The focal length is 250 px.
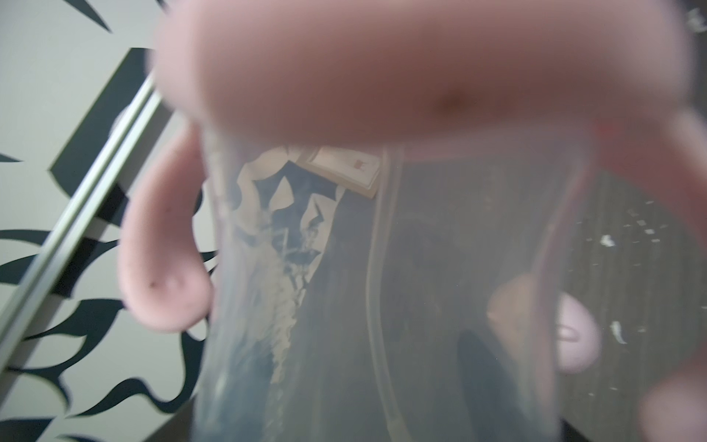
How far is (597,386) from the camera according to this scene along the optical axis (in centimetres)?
20.2

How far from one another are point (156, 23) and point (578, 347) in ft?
2.368

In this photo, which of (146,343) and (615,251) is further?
(146,343)

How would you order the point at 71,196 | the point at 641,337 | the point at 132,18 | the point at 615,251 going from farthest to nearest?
1. the point at 132,18
2. the point at 71,196
3. the point at 615,251
4. the point at 641,337

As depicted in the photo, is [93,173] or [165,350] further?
[165,350]

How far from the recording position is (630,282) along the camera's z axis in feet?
0.695

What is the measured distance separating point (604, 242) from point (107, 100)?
68.6 centimetres

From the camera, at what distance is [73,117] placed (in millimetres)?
373

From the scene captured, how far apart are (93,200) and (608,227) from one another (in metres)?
0.661

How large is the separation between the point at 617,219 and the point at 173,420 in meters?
0.342

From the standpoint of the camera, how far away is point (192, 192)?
0.070 metres

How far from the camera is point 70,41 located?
371mm

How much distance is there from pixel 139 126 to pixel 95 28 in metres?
0.148

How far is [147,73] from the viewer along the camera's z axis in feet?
1.390

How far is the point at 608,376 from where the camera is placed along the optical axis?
0.200 metres

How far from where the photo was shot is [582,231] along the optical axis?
0.249m

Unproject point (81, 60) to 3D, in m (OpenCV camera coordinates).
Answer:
(-0.429, -0.217, 0.378)

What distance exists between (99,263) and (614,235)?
0.679 meters

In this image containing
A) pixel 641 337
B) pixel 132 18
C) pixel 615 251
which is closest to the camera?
pixel 641 337

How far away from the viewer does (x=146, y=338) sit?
0.443 meters

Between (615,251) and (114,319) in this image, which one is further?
(114,319)

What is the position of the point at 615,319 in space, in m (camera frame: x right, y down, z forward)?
(0.217, 0.086, 0.209)

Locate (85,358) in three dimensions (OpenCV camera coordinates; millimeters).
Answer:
(-442, 220, 397)
